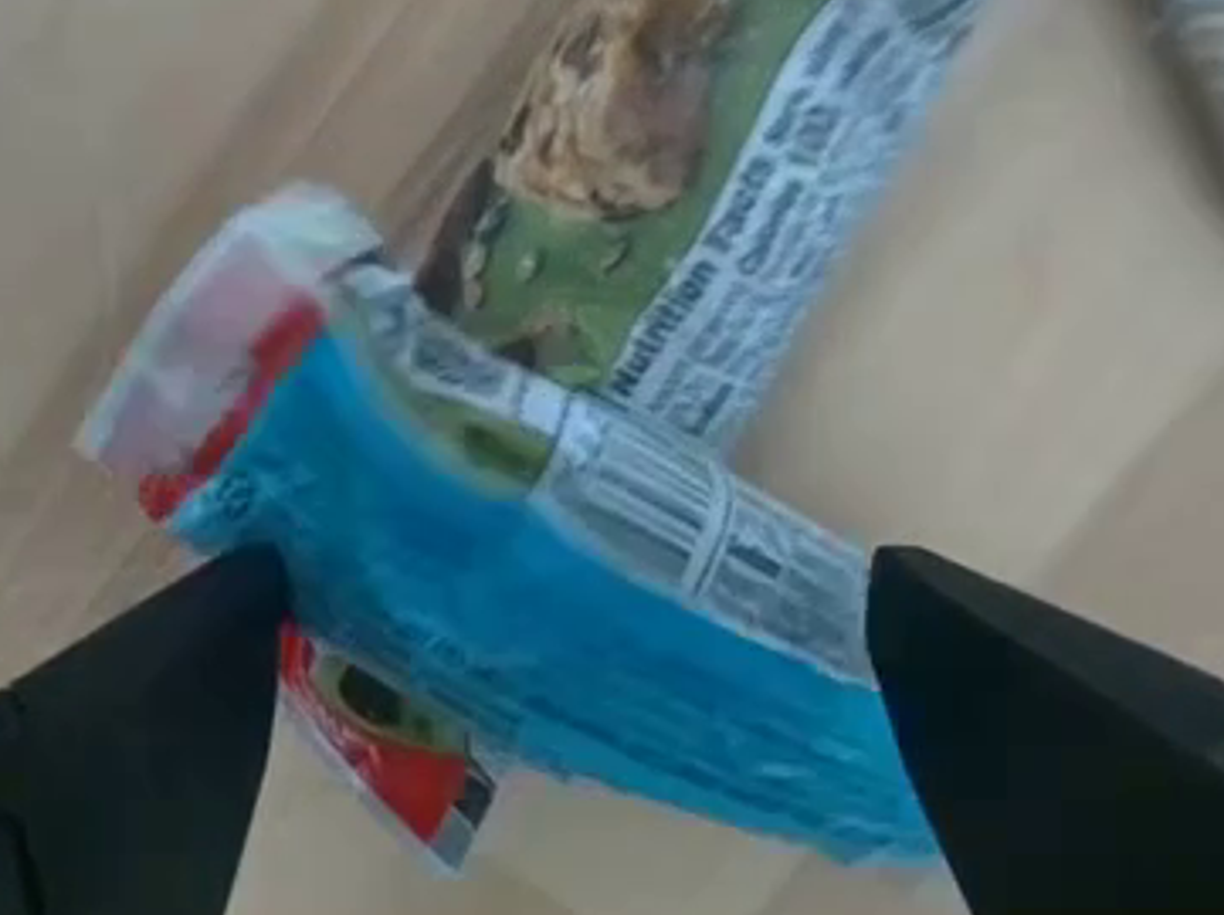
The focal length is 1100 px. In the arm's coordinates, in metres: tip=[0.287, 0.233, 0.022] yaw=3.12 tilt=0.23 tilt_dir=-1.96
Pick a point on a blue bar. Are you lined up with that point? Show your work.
Blue bar: at (564, 655)
Where the gripper would land: (564, 615)
Error right in the picture ~ -0.001 m
Error up in the picture ~ -0.001 m
Picture right, in the arm's axes = (cos(yaw), sin(yaw)) = (cos(3.12), sin(3.12)) = (-1.000, 0.022)
Picture up, in the arm's axes = (-sin(yaw), cos(yaw)) = (-0.022, -1.000)
Move = error right * picture right + error up * picture up = -0.001 * (-1.000, 0.022) + (-0.001) * (-0.022, -1.000) = (0.001, 0.001) m
Target = tip + move = (0.287, 0.233) + (0.001, 0.001) = (0.288, 0.234) m
Distance to move = sqrt(0.001**2 + 0.001**2) = 0.001 m
Lined up (within 0.02 m)? 0.001 < 0.02, so yes
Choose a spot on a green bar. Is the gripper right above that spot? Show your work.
Green bar: at (727, 140)
Where the gripper would land: (564, 615)
Error right in the picture ~ 0.018 m
Error up in the picture ~ 0.047 m
Picture right, in the arm's axes = (cos(yaw), sin(yaw)) = (cos(3.12), sin(3.12)) = (-1.000, 0.022)
Picture up, in the arm's axes = (-sin(yaw), cos(yaw)) = (-0.022, -1.000)
Move = error right * picture right + error up * picture up = 0.018 * (-1.000, 0.022) + 0.047 * (-0.022, -1.000) = (-0.019, -0.047) m
Target = tip + move = (0.287, 0.233) + (-0.019, -0.047) = (0.268, 0.186) m
Distance to move = sqrt((-0.019)**2 + (-0.047)**2) = 0.051 m
Lined up (within 0.02 m)? 0.051 >= 0.02, so no
